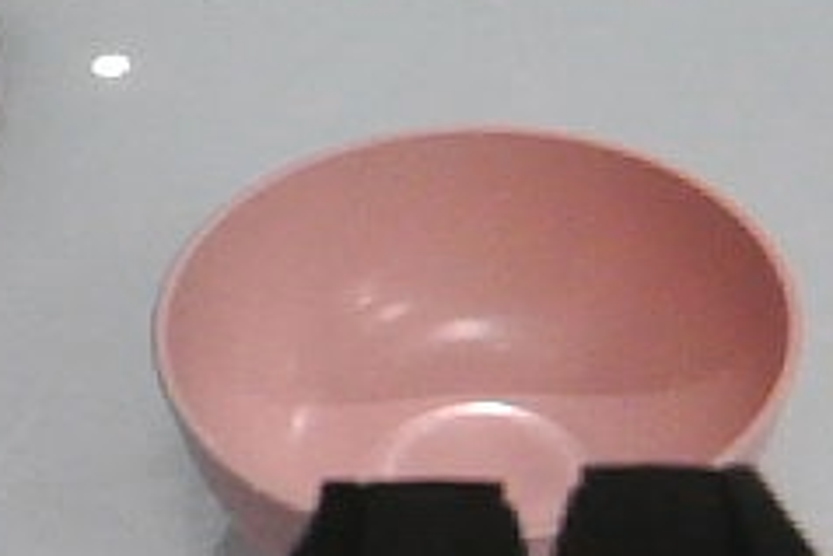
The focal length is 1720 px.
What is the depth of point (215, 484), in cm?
33.6
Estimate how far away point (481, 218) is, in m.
0.419
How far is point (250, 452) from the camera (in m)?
0.379
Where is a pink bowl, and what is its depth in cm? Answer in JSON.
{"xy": [516, 305], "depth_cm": 42.3}
